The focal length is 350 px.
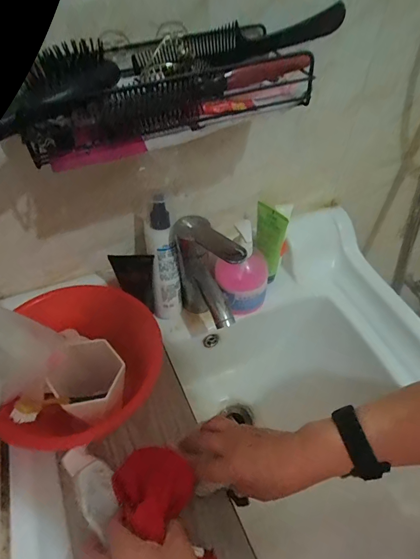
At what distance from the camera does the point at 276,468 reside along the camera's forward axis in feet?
1.173

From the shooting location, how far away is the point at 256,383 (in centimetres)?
61.3

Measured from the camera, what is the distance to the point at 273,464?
360 millimetres

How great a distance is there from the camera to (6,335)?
1.074 ft

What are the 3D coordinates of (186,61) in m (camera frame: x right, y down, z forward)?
(-0.023, -0.212, 0.345)

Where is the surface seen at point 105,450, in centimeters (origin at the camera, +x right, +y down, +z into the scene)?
(-12.9, 21.0, 43.6)

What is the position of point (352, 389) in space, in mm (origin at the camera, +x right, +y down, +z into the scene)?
(222, 171, 553)

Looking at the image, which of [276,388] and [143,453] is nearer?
[143,453]

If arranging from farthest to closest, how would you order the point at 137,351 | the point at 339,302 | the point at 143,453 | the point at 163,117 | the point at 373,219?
the point at 373,219 → the point at 339,302 → the point at 137,351 → the point at 143,453 → the point at 163,117

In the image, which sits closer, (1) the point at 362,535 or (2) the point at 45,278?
(1) the point at 362,535

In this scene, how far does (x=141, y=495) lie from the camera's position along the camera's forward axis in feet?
1.146

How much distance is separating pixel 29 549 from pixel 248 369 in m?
0.376

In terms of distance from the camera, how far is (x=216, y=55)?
1.154 ft

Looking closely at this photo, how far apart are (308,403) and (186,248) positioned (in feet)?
1.080

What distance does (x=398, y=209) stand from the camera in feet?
2.497

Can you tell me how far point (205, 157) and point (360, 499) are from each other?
0.471 meters

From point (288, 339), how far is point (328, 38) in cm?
41.6

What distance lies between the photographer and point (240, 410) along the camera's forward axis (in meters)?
0.618

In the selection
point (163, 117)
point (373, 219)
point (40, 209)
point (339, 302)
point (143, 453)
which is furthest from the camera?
point (373, 219)

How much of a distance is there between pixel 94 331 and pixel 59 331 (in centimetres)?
5.0

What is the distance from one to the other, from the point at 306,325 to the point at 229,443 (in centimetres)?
26.8

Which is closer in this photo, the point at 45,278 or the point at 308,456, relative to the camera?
the point at 308,456

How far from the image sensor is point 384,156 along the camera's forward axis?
0.596 m
